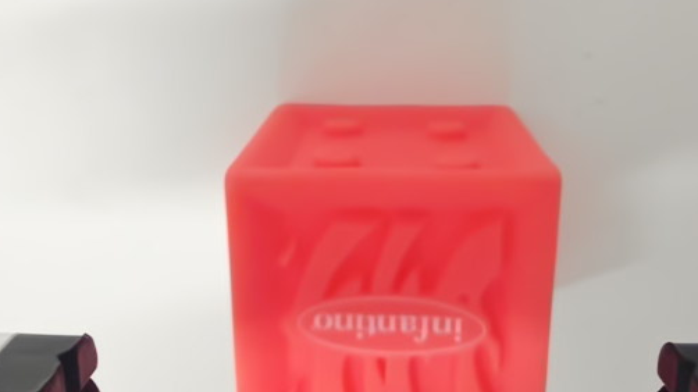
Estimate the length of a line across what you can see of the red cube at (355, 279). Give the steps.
True size ~ 5.3 cm
Opposite edges: (233, 278), (552, 282)
Size in the image = sqrt((552 - 233)**2 + (282 - 278)**2) = 319 px
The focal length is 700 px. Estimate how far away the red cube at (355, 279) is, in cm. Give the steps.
Depth = focal length * true size / size in the image = 700 * 5.3 / 319 = 11.6 cm
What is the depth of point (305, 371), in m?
0.122
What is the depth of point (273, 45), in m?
0.158
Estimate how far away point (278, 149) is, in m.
0.127
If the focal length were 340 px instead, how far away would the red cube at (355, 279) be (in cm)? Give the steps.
Depth = focal length * true size / size in the image = 340 * 5.3 / 319 = 5.6 cm
